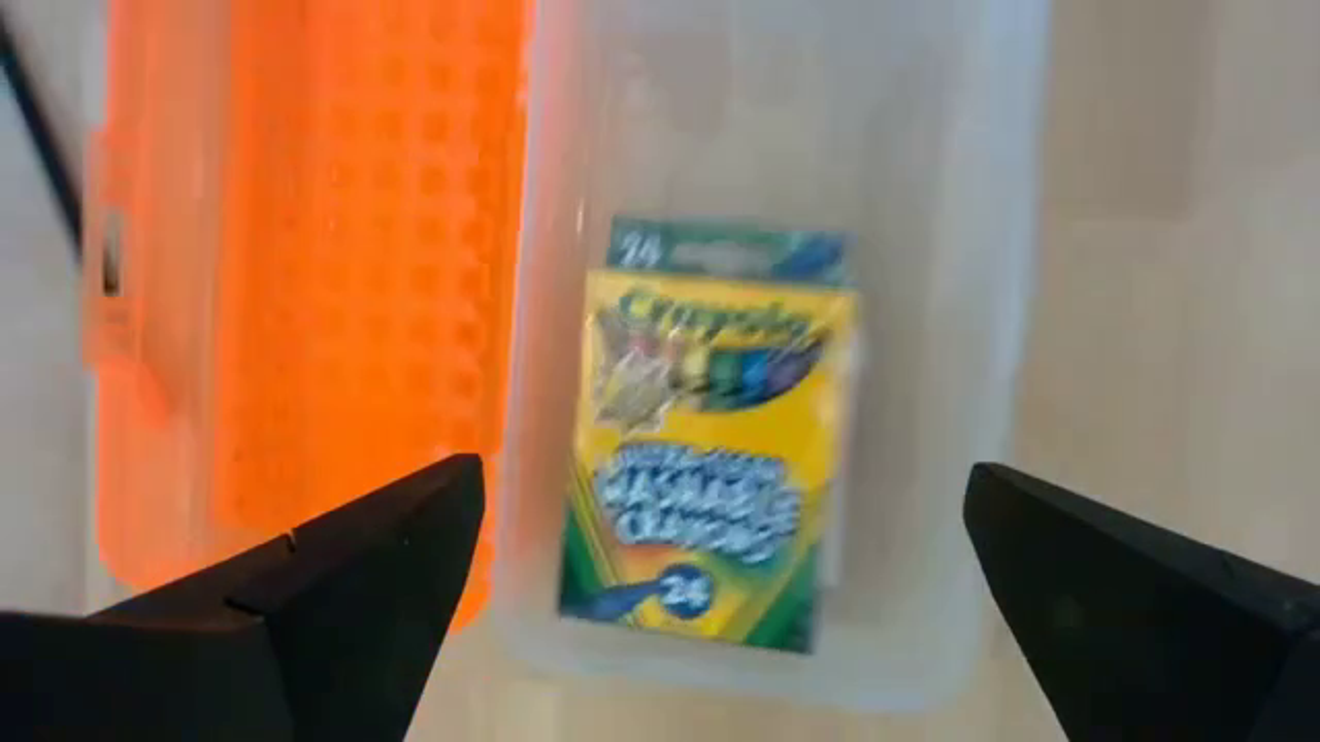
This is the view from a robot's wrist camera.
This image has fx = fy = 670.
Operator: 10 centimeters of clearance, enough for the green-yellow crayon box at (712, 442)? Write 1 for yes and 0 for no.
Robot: 1
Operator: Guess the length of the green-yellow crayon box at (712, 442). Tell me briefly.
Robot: Looks like 12.2 centimeters.
